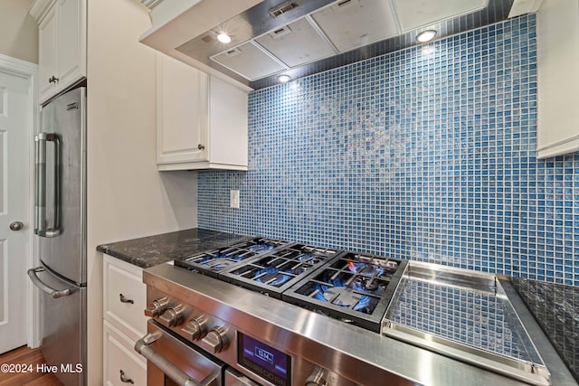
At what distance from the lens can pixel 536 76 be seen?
33.9 inches

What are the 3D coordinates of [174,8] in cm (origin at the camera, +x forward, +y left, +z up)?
(93, 44, 71)

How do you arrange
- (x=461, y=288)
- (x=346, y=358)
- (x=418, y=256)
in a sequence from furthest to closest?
(x=418, y=256)
(x=461, y=288)
(x=346, y=358)

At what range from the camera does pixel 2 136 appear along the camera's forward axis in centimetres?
181

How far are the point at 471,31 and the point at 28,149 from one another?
2.97 m

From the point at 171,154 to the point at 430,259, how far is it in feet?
5.13

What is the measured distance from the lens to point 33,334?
1.93m

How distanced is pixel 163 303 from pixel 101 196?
34.5 inches

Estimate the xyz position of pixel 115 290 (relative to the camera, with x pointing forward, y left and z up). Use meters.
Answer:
(1.31, 0.94, -0.53)

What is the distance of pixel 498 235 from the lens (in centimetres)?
92

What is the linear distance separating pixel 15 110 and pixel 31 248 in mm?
1078

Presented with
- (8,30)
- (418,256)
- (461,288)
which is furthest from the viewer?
(8,30)

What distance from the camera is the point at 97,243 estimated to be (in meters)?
1.39

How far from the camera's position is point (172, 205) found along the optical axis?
179cm

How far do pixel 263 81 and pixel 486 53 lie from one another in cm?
107

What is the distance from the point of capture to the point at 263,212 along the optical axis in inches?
61.7

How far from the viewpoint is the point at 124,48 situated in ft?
4.93

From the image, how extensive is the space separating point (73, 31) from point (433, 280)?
89.8 inches

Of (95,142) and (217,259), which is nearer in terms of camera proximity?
(217,259)

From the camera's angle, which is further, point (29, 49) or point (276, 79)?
point (29, 49)

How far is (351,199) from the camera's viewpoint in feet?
4.07

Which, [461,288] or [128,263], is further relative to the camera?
[128,263]

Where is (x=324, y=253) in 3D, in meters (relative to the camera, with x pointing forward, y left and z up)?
(1.23, -0.18, -0.31)
